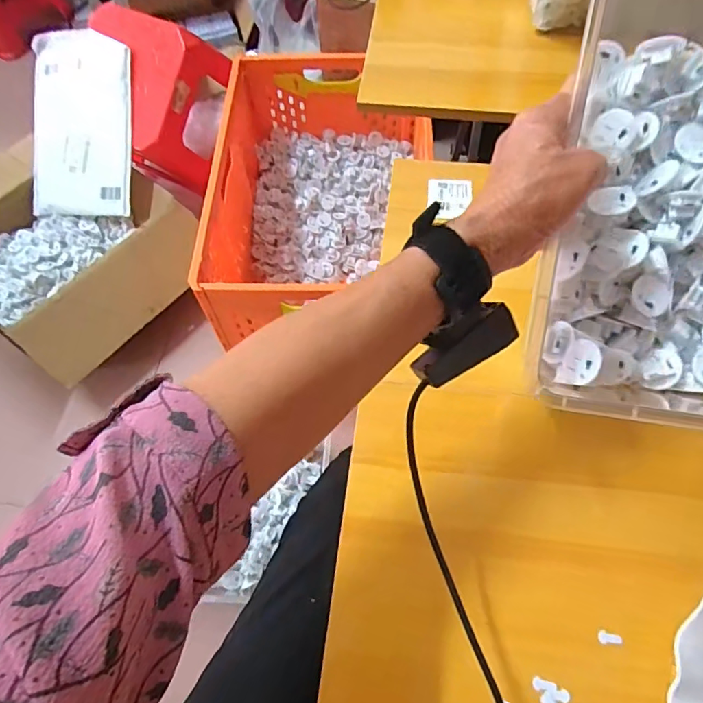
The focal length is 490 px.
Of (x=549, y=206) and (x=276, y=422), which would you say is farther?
(x=549, y=206)

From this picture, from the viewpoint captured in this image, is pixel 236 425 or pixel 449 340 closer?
pixel 236 425

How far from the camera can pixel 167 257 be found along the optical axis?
3.370ft

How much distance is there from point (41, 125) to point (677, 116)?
1.145 meters

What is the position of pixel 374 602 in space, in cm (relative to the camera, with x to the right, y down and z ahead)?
(1.8, 19.6, 37.1)

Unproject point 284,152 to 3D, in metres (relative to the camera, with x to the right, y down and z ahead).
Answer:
(-0.156, -0.460, 1.197)

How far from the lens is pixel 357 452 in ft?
1.375

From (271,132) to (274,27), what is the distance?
0.278 m

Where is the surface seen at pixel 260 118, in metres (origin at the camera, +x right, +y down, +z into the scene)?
(-0.206, -0.522, 1.166)

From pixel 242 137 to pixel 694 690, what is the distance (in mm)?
1130

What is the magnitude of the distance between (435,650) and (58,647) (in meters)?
0.287

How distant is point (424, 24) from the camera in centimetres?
85.6

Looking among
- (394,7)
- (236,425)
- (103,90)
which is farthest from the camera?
(103,90)

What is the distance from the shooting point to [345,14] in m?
1.152

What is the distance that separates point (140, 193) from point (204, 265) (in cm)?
33.1

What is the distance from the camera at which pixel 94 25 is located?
99.3cm

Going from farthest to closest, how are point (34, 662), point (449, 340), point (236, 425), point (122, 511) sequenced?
point (449, 340) > point (236, 425) > point (122, 511) > point (34, 662)

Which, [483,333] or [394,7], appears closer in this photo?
[483,333]

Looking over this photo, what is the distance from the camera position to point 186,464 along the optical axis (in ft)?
0.686

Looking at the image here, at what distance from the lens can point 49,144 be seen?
1049 millimetres

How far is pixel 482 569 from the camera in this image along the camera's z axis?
1.242ft

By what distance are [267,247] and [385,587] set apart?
89.9 cm

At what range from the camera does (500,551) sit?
1.269 feet
